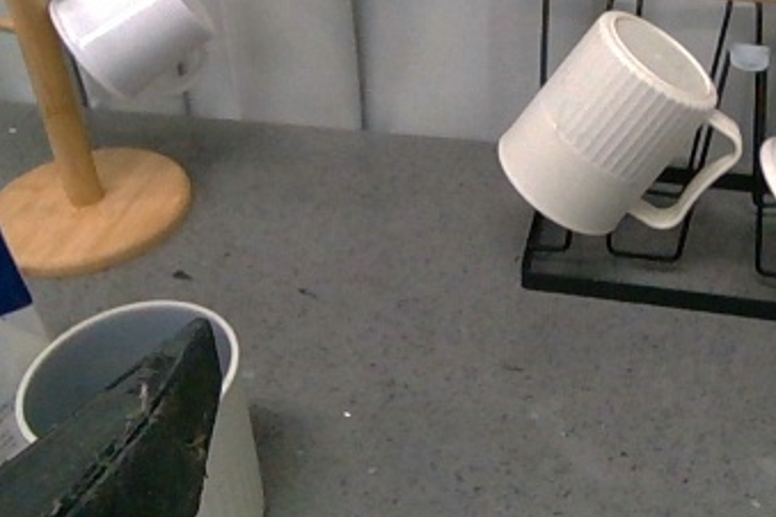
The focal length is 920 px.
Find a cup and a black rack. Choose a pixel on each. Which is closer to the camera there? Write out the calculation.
Cup: pixel (628, 99), depth: about 44.8 cm
Black rack: pixel (694, 266), depth: about 55.0 cm
Comparison: 44.8 < 55.0
Closer to the camera: cup
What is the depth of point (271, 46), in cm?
67.1
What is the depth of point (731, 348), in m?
0.496
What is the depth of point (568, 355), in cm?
49.3
